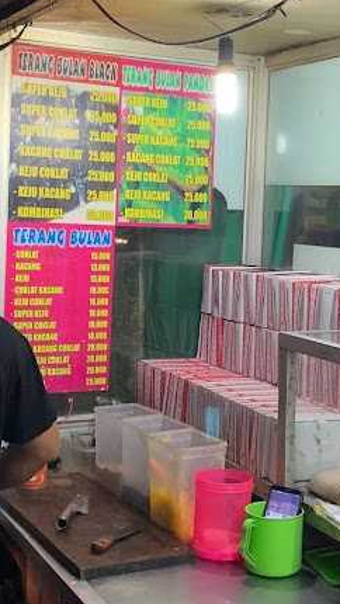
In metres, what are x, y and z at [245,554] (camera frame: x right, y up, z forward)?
(0.18, -0.61, 2.36)

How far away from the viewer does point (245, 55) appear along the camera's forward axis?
3.65 metres

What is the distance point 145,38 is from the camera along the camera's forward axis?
328cm

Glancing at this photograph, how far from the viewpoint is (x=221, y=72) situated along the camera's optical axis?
3.06 m

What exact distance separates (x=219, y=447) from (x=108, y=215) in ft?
3.87

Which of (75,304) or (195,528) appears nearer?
(195,528)

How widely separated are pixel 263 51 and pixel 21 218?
1.11m

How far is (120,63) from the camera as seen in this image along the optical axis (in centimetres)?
346

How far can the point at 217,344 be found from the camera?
3392mm

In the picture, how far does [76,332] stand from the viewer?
3.54 meters

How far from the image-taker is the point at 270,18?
9.85 feet

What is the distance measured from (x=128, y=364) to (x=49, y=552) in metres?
1.21

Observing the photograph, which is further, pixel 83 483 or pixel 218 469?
pixel 83 483

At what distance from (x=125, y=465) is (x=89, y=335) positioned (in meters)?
0.79

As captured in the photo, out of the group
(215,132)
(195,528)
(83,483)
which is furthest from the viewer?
(215,132)

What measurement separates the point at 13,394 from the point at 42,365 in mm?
1393

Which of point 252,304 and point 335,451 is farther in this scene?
point 252,304

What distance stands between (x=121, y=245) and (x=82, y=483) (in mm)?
932

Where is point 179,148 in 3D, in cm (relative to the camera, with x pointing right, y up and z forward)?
(3, 58, 359)

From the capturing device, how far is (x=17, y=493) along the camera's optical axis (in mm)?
2912

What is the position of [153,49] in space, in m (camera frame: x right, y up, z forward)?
(-0.06, 0.93, 3.51)

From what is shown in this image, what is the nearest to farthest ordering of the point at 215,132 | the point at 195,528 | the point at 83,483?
the point at 195,528
the point at 83,483
the point at 215,132

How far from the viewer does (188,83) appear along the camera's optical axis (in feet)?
11.8
